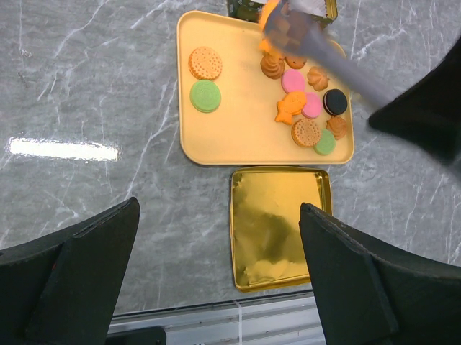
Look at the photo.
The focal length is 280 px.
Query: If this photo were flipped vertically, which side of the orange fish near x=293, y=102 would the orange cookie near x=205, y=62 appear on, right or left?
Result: left
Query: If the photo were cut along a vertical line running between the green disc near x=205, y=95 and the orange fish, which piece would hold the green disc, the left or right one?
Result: left
